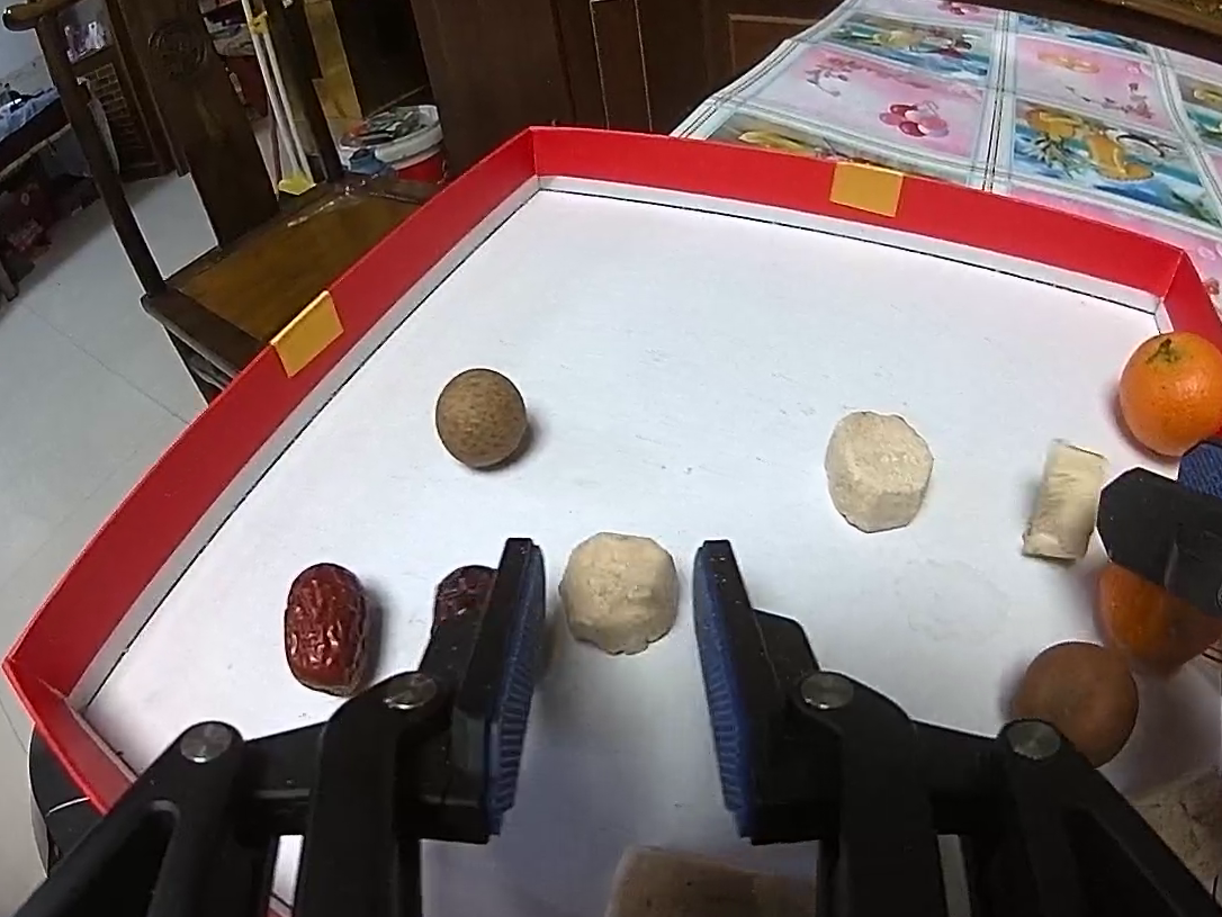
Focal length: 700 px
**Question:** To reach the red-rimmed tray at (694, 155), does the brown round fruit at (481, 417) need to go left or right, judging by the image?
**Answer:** Right

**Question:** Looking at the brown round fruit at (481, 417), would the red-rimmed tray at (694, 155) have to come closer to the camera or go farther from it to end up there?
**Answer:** Closer

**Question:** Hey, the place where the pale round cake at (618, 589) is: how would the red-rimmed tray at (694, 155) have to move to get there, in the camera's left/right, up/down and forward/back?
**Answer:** Left: 0.028 m; down: 0.122 m; back: 0.123 m

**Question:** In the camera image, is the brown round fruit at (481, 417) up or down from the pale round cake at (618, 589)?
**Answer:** Up

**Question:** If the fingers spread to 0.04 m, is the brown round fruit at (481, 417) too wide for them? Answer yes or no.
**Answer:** No

